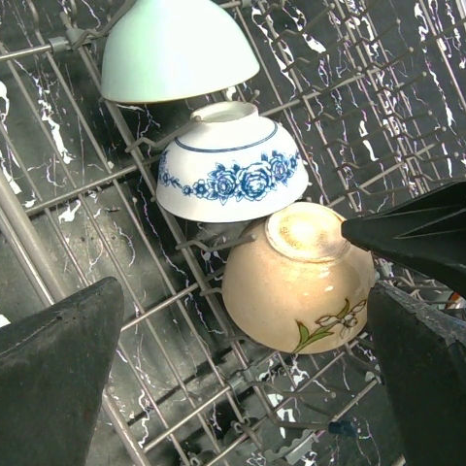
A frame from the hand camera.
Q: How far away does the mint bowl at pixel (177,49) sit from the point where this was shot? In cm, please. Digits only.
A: 26.6
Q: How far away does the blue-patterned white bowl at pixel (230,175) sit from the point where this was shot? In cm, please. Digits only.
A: 27.4
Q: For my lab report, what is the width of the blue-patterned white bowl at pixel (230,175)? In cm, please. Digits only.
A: 10.2
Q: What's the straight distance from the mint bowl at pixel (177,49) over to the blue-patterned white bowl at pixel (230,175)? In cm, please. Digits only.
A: 8.7
